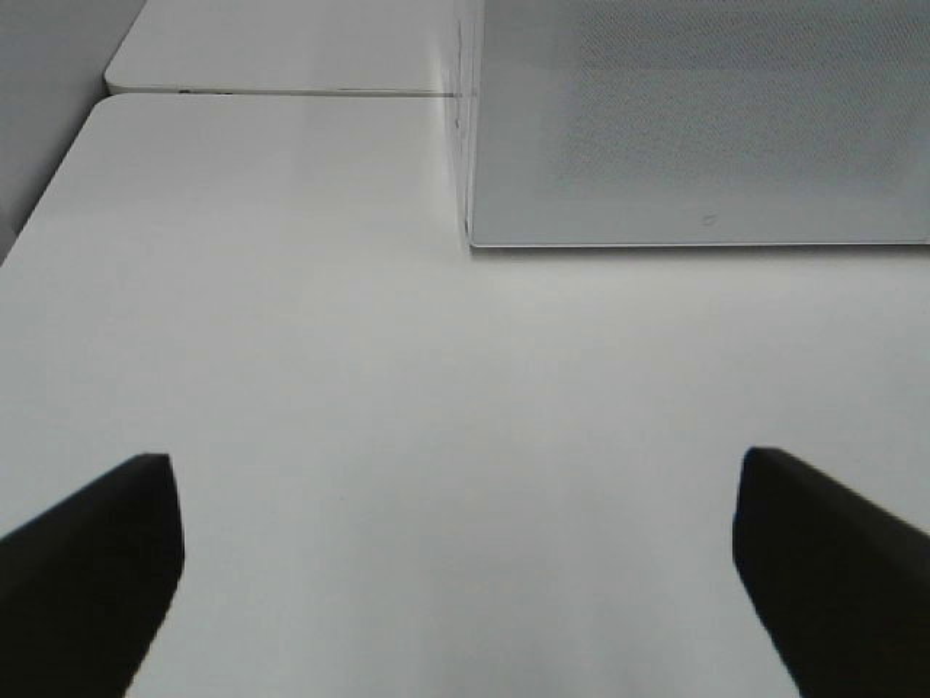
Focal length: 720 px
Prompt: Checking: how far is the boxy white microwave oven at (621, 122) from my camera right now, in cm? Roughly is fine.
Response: 46

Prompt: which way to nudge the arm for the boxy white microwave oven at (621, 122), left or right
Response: right

